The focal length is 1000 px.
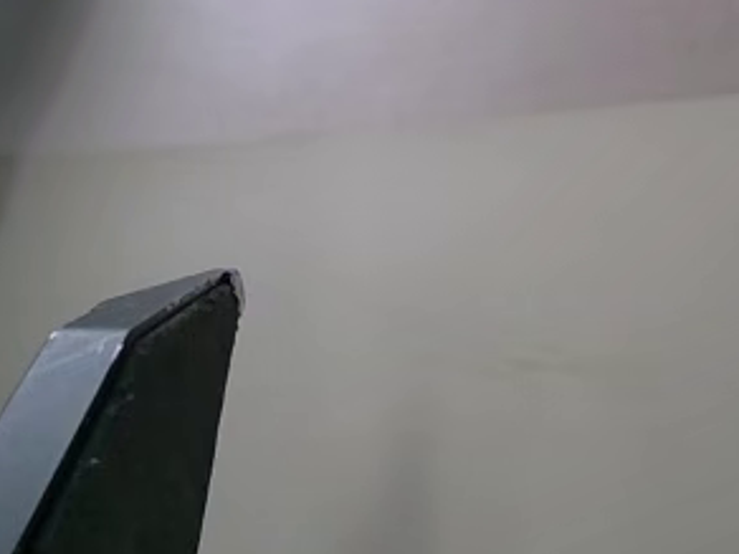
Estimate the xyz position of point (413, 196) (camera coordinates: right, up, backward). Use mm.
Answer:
(10, 17, -208)

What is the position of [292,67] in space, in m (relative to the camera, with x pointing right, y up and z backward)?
(-0.019, 0.053, -0.254)

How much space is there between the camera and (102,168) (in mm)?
232

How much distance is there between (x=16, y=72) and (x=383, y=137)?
0.346 ft

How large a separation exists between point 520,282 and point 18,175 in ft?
0.391

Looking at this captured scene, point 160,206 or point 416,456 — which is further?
point 160,206

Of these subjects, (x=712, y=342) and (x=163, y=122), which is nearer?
(x=712, y=342)

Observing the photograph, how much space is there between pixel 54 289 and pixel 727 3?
0.578 ft

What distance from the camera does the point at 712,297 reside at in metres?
0.170

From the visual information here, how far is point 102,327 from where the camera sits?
83mm

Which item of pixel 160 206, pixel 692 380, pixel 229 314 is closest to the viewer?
pixel 229 314

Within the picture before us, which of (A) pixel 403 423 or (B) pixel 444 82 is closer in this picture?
(A) pixel 403 423

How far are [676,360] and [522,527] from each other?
0.040 meters

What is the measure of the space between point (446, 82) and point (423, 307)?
76 millimetres

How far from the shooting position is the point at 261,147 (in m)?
0.229

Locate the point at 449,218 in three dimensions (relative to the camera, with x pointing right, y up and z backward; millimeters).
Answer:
(16, 12, -201)

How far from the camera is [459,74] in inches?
9.46

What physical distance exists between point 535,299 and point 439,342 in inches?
0.77

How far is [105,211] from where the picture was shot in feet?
0.720

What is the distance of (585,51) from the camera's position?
0.240m

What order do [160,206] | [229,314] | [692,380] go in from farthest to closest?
[160,206] → [692,380] → [229,314]

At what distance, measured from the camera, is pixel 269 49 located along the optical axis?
10.31 inches

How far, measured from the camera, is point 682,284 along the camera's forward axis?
0.174 metres
